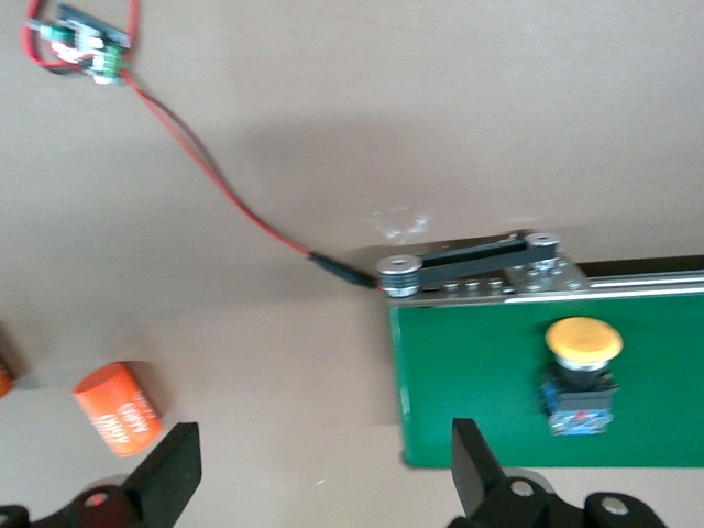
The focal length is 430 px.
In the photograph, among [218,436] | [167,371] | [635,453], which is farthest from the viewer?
[218,436]

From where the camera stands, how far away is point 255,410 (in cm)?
43.0

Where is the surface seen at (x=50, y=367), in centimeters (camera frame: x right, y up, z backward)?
(-31.8, -10.3, -43.9)

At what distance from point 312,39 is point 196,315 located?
0.252 metres

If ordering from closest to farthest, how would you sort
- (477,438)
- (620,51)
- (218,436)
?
(477,438)
(620,51)
(218,436)

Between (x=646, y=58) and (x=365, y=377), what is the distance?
32.0 cm

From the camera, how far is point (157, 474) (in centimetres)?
11.7

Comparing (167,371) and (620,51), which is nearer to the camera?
(620,51)

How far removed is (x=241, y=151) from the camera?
32.3 centimetres

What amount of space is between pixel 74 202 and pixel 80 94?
0.297ft

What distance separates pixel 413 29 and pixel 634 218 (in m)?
0.208

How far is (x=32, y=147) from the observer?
340 mm

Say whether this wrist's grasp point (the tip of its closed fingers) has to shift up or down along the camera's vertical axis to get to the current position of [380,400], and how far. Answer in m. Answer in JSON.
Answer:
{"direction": "down", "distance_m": 0.064}

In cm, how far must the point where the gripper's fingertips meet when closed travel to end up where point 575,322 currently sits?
18.7

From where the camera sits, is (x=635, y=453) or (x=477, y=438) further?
(x=635, y=453)

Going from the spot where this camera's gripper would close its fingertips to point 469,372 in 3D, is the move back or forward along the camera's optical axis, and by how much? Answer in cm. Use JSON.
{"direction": "forward", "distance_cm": 13.5}

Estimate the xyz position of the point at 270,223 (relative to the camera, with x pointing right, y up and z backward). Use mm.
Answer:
(-69, 36, -345)

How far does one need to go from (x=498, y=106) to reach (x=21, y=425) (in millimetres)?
589

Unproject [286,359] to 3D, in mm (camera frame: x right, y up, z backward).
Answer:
(-64, -84, -398)

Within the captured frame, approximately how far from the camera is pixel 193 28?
29.2 centimetres

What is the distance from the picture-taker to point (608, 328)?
0.883ft

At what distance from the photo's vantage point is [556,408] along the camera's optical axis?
281mm

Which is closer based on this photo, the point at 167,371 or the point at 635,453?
the point at 635,453

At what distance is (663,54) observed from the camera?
268 mm

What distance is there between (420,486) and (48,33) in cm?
50.6

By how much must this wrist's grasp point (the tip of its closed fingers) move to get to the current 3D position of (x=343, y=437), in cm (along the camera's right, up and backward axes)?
(-0.2, -10.9, -26.7)

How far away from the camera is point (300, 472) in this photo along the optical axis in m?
0.459
